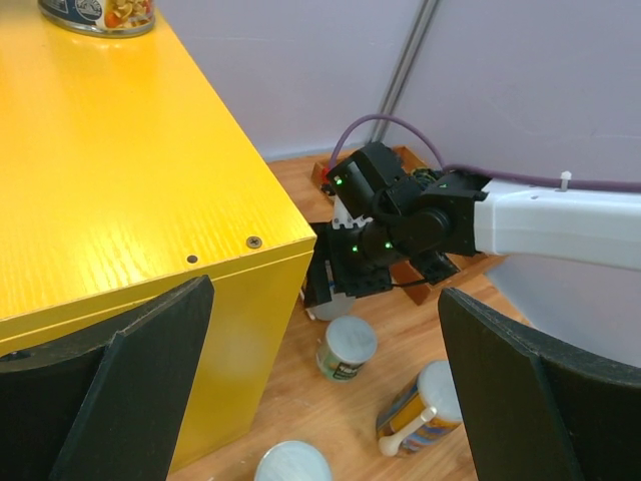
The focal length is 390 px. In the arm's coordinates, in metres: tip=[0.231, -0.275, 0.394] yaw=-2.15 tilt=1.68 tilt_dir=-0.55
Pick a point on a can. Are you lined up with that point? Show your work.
Can: at (121, 19)
Spot straight below the gripper: (304, 339)
Error right in the picture ≈ -0.167 m
Error up in the picture ≈ 0.239 m
Picture right, in the arm's axes = (cos(yaw), sin(yaw)) = (cos(-2.15), sin(-2.15)) = (-0.547, -0.837)
Picture up, in the arm's axes = (-sin(yaw), cos(yaw)) = (0.837, -0.547)
Move = error right × picture right + error up × picture up = -0.167 × (-0.547, -0.837) + 0.239 × (0.837, -0.547) = (0.291, 0.009) m
Target = tip + move = (0.231, -0.275) + (0.291, 0.009) = (0.522, -0.266) m
Length of the move = √(0.291² + 0.009²) = 0.291 m
Lined up (within 0.02 m)? 0.291 ≥ 0.02, so no
